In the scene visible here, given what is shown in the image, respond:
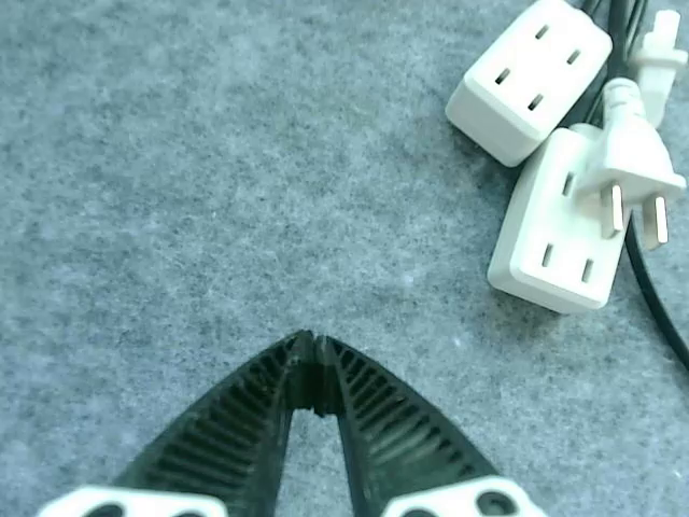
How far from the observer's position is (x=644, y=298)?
0.487 feet

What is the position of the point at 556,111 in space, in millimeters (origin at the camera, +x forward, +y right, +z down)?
(136, 55, -41)

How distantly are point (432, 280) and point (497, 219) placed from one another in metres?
0.03

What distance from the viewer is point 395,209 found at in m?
0.15

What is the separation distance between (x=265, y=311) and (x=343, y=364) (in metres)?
0.04

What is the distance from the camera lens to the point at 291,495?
0.431ft

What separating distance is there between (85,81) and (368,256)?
0.10 meters

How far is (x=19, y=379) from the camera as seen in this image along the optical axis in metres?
0.13

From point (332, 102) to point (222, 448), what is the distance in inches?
4.19

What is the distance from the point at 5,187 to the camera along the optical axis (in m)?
0.14

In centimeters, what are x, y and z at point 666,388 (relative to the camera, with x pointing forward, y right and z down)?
(14.4, 9.2, 3.8)

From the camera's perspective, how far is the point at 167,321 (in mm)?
138

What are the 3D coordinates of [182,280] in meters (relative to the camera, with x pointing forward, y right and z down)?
(0.140, -0.050, 0.006)

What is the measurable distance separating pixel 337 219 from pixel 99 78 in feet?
0.28

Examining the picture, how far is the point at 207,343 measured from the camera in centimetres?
13.7

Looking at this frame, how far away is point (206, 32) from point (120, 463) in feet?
0.42

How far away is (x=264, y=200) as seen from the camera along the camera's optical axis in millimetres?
145

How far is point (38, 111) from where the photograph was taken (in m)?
0.14

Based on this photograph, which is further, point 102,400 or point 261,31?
point 261,31
